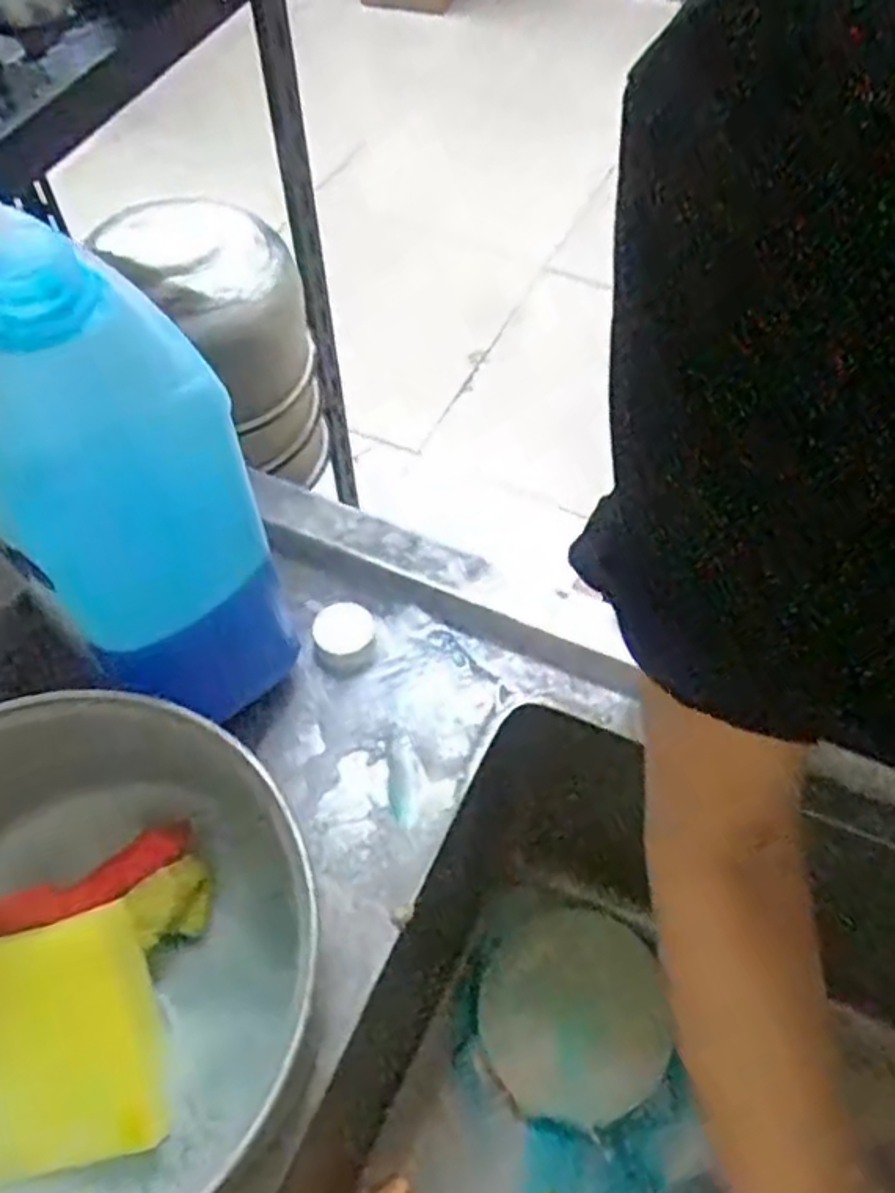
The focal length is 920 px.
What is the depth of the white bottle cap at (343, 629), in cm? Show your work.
Opposite edges: (311, 629), (376, 629)
Actual span ≈ 4.3 cm
Span in the image = 376 - 311 = 65 px
Distance from the camera = focal length × actual span / span in the image = 920 × 4.3 / 65 = 60.9 cm
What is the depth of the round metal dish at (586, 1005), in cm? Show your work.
Opposite edges: (581, 906), (581, 1130)
Actual span ≈ 19.1 cm
Span in the image = 1130 - 906 = 224 px
Distance from the camera = focal length × actual span / span in the image = 920 × 19.1 / 224 = 78.4 cm
